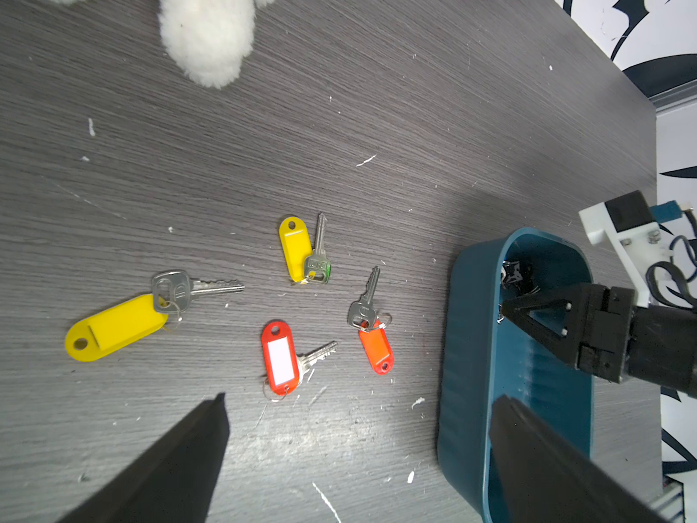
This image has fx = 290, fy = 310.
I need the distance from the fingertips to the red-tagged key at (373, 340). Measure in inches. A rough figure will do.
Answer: 6 inches.
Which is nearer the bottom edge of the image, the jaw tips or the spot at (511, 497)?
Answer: The spot at (511, 497).
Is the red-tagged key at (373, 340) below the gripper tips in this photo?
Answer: No.
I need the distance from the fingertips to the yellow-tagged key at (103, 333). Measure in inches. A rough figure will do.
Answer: 6 inches.
